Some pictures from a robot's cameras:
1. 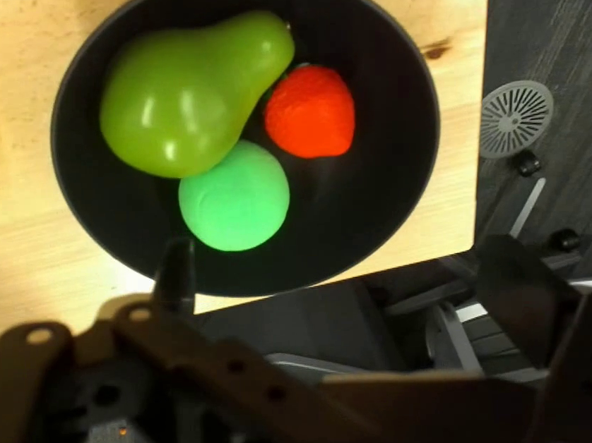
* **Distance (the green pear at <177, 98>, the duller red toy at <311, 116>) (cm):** 7
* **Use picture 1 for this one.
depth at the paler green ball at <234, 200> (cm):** 26
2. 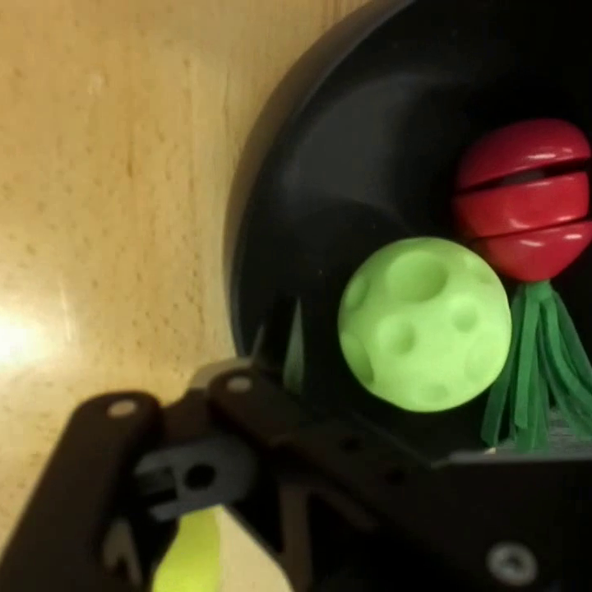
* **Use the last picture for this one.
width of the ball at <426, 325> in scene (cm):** 6
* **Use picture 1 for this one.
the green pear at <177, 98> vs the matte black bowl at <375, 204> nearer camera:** green pear
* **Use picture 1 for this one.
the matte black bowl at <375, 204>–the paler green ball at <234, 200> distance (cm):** 8
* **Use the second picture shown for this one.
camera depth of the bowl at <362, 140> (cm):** 22
